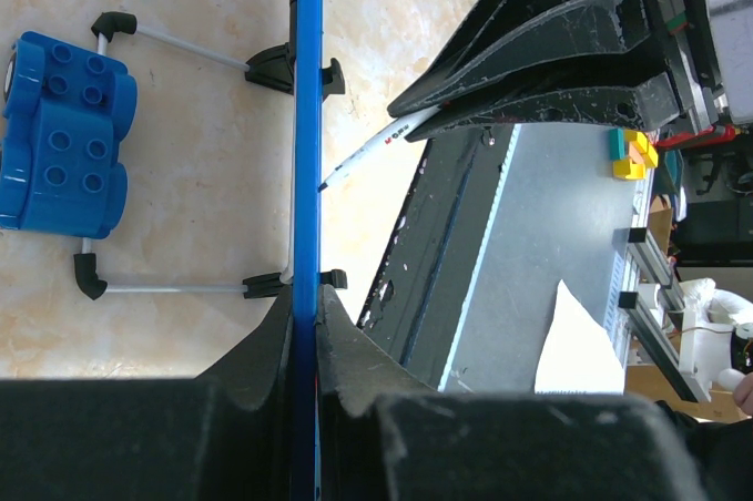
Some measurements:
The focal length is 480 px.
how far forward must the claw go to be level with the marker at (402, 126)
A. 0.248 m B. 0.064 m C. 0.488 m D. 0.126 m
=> D. 0.126 m
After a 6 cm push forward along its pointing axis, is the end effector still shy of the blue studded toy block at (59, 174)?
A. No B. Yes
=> B. Yes
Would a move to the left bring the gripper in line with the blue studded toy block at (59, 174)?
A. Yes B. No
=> A. Yes
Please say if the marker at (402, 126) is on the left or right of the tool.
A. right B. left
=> A. right
